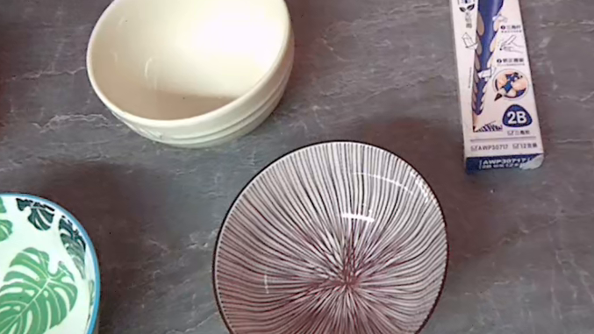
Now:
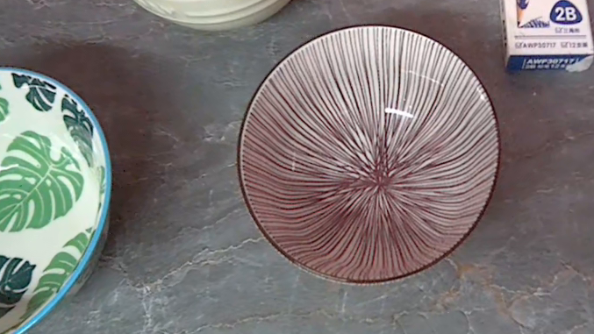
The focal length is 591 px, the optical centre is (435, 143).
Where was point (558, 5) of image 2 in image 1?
[510, 110]
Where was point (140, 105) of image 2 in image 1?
[132, 217]
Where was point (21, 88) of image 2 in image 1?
[24, 211]
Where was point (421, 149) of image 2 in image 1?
[384, 249]
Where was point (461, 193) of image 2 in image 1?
[419, 290]
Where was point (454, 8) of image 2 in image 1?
[417, 115]
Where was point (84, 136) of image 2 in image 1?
[78, 251]
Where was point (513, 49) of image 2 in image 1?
[470, 152]
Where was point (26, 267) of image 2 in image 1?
out of view
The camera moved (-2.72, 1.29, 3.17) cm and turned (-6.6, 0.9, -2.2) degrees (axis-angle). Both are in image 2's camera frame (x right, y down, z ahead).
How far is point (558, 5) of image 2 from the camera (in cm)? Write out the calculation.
Match in image 1: (510, 110)
Lens distortion: small, but non-square pixels can throw off triangulation
Estimated depth ≈ 33.9 cm
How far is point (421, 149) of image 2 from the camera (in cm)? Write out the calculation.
Match in image 1: (384, 249)
Lens distortion: small, but non-square pixels can throw off triangulation
Estimated depth ≈ 30.2 cm
